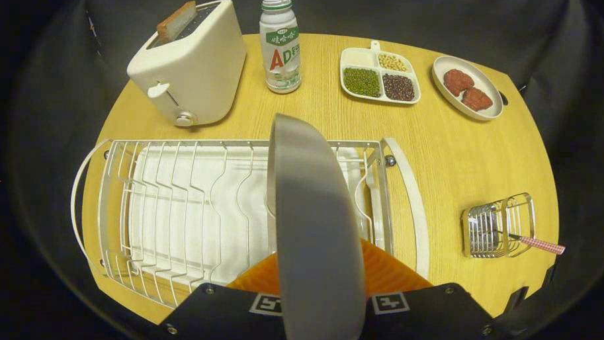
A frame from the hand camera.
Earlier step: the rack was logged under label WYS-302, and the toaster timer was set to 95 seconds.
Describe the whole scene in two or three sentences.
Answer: A light wooden table holds a white wire dish rack, a cream toaster with bread in it, a bottle, a divided dish of beans and grains, and a plate with two reddish patties. A small wire basket with a utensil in it stands on the right side. A grey object fills the middle of the view in front of the gripper, and the surroundings are dark.
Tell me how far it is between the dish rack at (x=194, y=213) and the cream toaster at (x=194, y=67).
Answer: 8.7 in
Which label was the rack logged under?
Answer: WYS-302
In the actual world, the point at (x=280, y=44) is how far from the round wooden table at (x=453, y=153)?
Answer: 13.7 in
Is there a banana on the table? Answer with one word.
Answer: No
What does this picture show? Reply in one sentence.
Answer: It shows a gripper's view of a wooden tabletop set with kitchen items such as a toaster, a dish rack and small dishes of food.
